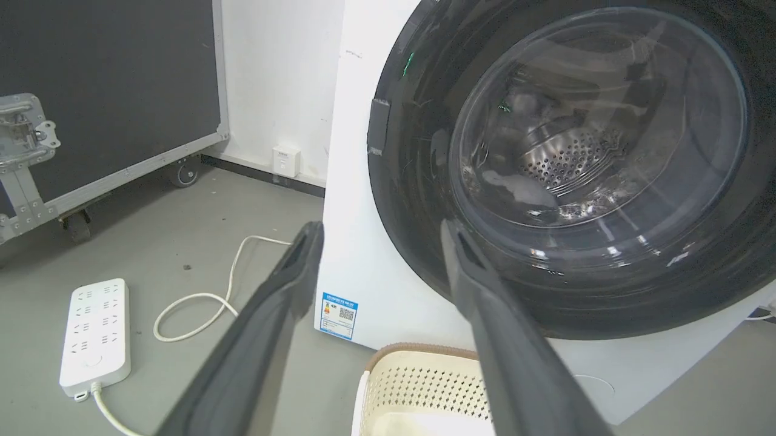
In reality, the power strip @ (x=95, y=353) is 10.8 cm wide.
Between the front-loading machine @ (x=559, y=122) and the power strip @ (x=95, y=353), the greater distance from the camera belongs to the power strip.
